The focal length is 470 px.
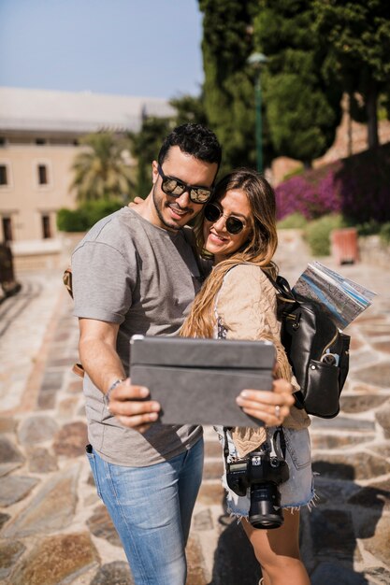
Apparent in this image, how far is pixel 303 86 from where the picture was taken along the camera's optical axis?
16719 mm

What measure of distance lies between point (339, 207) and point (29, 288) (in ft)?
34.9

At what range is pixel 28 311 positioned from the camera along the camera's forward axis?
11203mm

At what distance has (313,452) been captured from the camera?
3.68 meters

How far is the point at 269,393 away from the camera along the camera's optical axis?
3.62 feet

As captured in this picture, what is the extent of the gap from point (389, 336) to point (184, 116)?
23.1m

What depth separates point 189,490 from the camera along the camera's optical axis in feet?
5.91

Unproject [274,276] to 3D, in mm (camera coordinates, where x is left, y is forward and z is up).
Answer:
(-295, 1756, 61)

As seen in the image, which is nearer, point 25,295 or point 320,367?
point 320,367

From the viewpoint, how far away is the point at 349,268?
1170 centimetres

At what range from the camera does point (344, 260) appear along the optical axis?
12.1 m

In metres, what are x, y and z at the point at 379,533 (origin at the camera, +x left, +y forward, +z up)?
(-1.08, 2.76, -1.41)

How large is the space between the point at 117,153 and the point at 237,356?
116 feet

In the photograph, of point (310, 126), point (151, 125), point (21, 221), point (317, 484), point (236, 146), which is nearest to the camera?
point (317, 484)

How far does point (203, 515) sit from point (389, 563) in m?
1.13

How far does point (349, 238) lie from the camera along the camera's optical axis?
39.2ft

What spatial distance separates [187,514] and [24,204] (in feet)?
135

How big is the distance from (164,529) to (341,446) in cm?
253

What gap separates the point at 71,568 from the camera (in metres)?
2.64

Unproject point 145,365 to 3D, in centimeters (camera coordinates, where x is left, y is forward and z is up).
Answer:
(11, 108, -17)

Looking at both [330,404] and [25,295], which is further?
[25,295]

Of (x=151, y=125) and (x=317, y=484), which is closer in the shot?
(x=317, y=484)

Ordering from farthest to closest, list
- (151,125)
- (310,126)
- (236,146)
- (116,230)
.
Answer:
(151,125)
(236,146)
(310,126)
(116,230)
